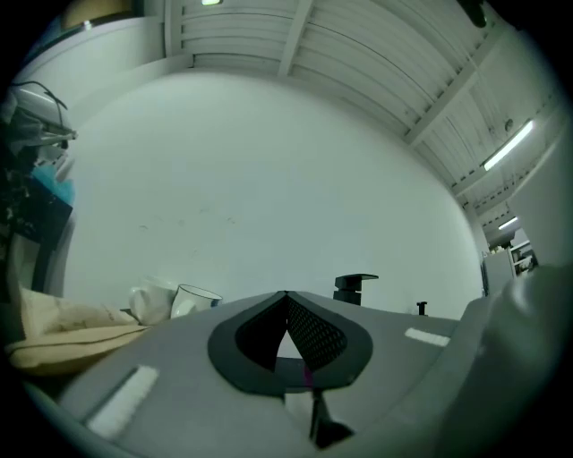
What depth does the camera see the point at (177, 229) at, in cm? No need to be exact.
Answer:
25 centimeters
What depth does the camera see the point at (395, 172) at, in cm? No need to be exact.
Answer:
69 centimeters
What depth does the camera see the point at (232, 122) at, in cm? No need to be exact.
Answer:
45 centimeters
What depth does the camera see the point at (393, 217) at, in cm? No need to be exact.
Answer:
48 centimeters
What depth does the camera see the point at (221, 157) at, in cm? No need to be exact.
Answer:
36 centimeters
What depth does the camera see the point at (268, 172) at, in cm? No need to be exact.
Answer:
38 centimeters
